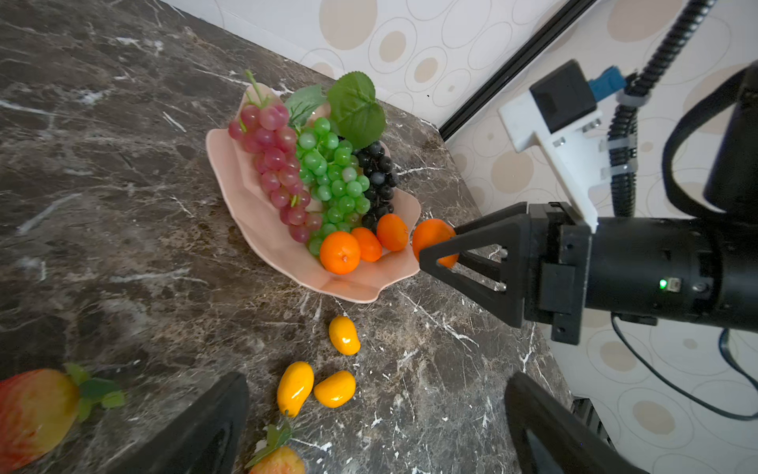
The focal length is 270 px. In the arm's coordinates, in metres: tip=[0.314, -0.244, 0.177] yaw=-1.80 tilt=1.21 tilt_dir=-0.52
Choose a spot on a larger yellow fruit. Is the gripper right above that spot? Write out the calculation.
Larger yellow fruit: at (296, 384)
Spot straight below the gripper: (237, 425)
Offset right in the image ≈ 0.033 m
Offset up in the image ≈ 0.026 m
Image right, in the arm's axes = (cos(yaw), sin(yaw)) = (cos(-1.80), sin(-1.80)) = (-0.227, -0.974)
Image up, in the arm's axes = (-sin(yaw), cos(yaw)) = (0.974, -0.227)
Move = offset right · image right + offset up · image up = 0.033 · (-0.227, -0.974) + 0.026 · (0.974, -0.227) = (0.018, -0.038) m
Target = tip + move = (0.314, -0.244) + (0.018, -0.038) = (0.332, -0.282) m
Length of the move = √(0.018² + (-0.038)²) = 0.042 m
Lined up (within 0.02 m)? 0.042 ≥ 0.02, so no
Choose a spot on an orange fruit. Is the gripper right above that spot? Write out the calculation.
Orange fruit: at (340, 249)
Spot straight below the gripper: (237, 425)
Offset right in the image ≈ 0.045 m
Offset up in the image ≈ 0.137 m
Image right, in the arm's axes = (cos(yaw), sin(yaw)) = (cos(-1.80), sin(-1.80)) = (-0.227, -0.974)
Image up, in the arm's axes = (-sin(yaw), cos(yaw)) = (0.974, -0.227)
Move = offset right · image right + offset up · image up = 0.045 · (-0.227, -0.974) + 0.137 · (0.974, -0.227) = (0.123, -0.075) m
Target = tip + move = (0.314, -0.244) + (0.123, -0.075) = (0.437, -0.319) m
Length of the move = √(0.123² + (-0.075)²) = 0.144 m
Lined up (within 0.02 m)? 0.144 ≥ 0.02, so no
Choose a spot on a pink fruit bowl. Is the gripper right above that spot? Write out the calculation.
Pink fruit bowl: at (356, 287)
Spot straight below the gripper: (237, 425)
Offset right in the image ≈ 0.067 m
Offset up in the image ≈ 0.105 m
Image right, in the arm's axes = (cos(yaw), sin(yaw)) = (cos(-1.80), sin(-1.80)) = (-0.227, -0.974)
Image up, in the arm's axes = (-sin(yaw), cos(yaw)) = (0.974, -0.227)
Move = offset right · image right + offset up · image up = 0.067 · (-0.227, -0.974) + 0.105 · (0.974, -0.227) = (0.087, -0.089) m
Target = tip + move = (0.314, -0.244) + (0.087, -0.089) = (0.401, -0.333) m
Length of the move = √(0.087² + (-0.089)²) = 0.124 m
Lined up (within 0.02 m)? 0.124 ≥ 0.02, so no
